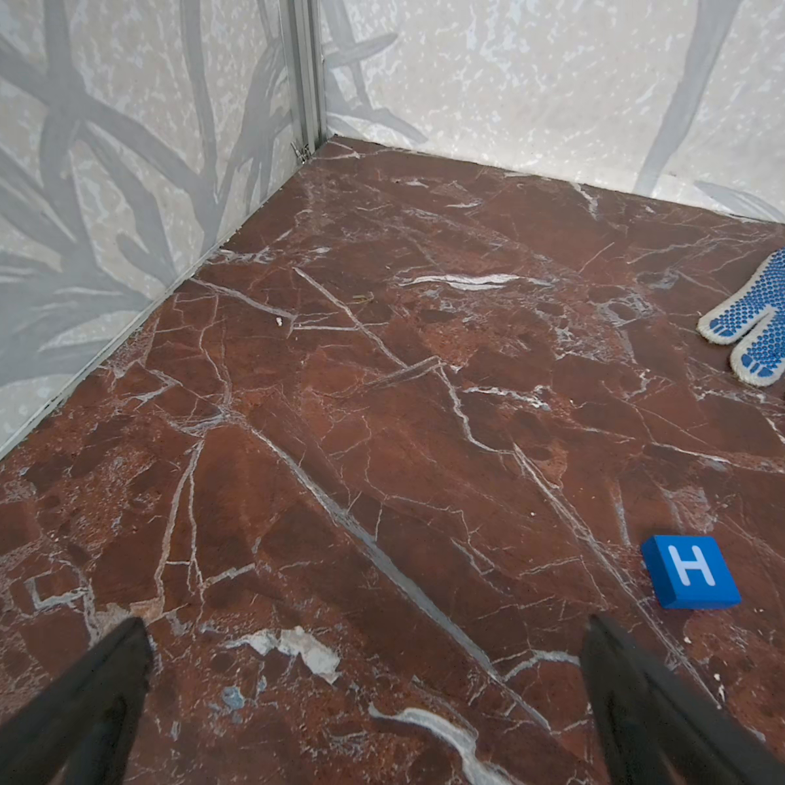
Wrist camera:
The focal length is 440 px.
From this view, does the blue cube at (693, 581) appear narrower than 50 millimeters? Yes
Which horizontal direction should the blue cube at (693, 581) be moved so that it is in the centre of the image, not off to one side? Left
